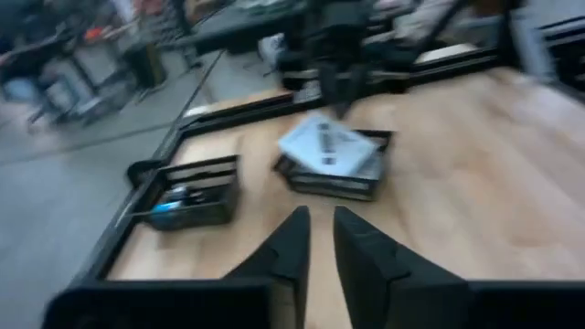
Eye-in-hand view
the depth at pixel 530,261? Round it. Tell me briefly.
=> Looks like 11 in.
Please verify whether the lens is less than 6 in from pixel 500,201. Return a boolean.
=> False
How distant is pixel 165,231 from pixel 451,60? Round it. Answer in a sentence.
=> The distance is about 26 in.
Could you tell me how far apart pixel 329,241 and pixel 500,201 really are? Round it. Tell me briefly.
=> roughly 8 in
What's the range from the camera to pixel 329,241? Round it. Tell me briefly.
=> 14 in.
